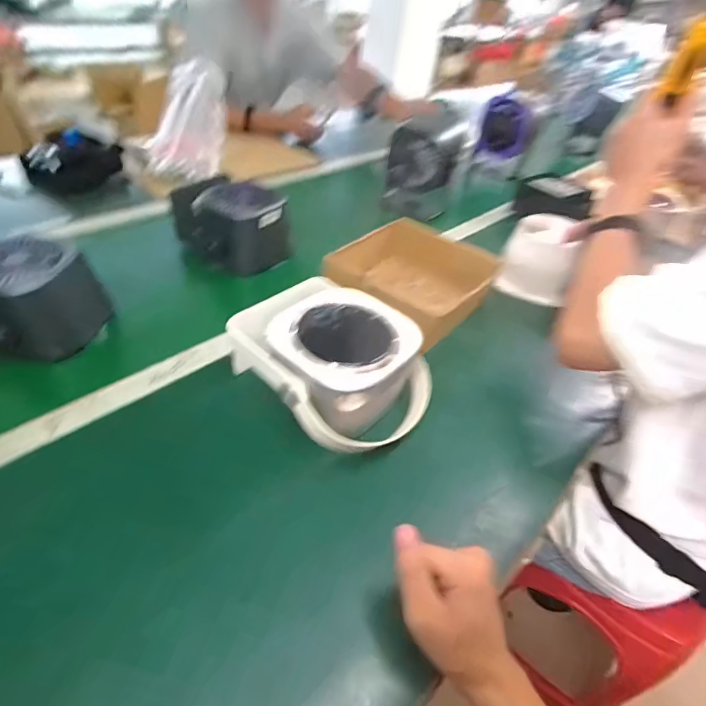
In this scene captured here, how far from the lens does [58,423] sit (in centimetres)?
42.2

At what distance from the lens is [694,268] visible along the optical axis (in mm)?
405

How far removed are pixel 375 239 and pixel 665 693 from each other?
121.2 cm

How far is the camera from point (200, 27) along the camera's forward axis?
3.657ft

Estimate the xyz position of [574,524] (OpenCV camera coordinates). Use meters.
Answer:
(0.311, 0.243, 0.596)

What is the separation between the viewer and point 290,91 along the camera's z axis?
52.86 inches

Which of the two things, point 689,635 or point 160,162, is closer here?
point 689,635

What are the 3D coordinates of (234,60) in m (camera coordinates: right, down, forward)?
(-0.354, -0.861, 1.207)

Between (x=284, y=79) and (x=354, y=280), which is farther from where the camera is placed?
(x=284, y=79)

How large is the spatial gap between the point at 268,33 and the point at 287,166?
18.93 inches

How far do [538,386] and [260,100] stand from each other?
125.3 centimetres

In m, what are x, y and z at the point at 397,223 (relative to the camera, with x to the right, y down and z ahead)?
(0.071, -0.216, 0.699)

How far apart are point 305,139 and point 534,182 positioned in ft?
2.06

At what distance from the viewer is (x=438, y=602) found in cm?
27.9

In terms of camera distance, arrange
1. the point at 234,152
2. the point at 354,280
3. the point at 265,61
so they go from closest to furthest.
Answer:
1. the point at 354,280
2. the point at 234,152
3. the point at 265,61

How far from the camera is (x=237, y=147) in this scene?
1.06 meters

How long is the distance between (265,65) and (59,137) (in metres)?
0.67

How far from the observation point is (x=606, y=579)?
22.83 inches

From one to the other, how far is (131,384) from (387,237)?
45.7 cm

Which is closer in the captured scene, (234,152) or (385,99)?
(234,152)

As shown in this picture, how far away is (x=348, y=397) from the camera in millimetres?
402

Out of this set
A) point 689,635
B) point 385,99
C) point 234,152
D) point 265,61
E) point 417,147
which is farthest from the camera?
point 265,61

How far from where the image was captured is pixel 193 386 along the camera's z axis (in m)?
0.46
